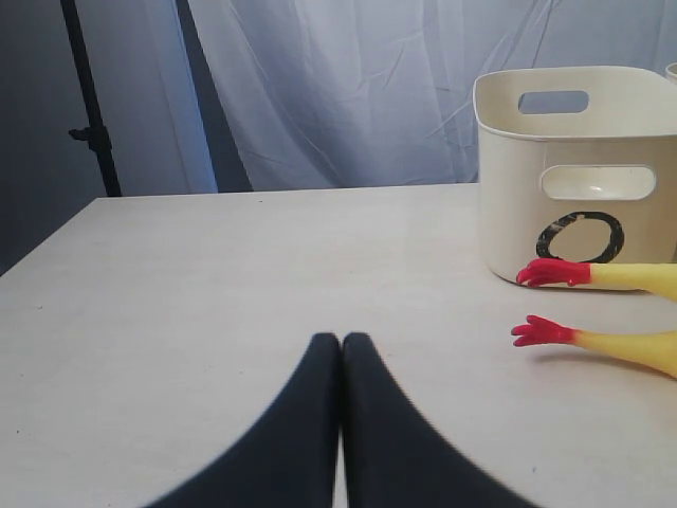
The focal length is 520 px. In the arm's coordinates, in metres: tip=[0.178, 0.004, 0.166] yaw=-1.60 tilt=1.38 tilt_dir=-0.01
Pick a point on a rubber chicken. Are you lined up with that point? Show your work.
Rubber chicken: at (652, 349)
Spot straight below the gripper: below the picture
Gap right in the picture ~ 0.197 m
Gap up in the picture ~ 0.174 m
Picture right, in the arm's axes = (cos(yaw), sin(yaw)) = (cos(-1.60), sin(-1.60)) = (-0.029, -1.000)
Picture up, in the arm's axes = (-sin(yaw), cos(yaw)) = (1.000, -0.029)
Move = gap right * picture right + gap up * picture up = 0.197 * (-0.029, -1.000) + 0.174 * (1.000, -0.029) = (0.168, -0.202) m
Target = tip + move = (0.178, 0.004) + (0.168, -0.202) = (0.346, -0.198) m
Distance to move = sqrt(0.168**2 + (-0.202)**2) = 0.263 m
Lined up (within 0.02 m)? 0.263 >= 0.02, so no
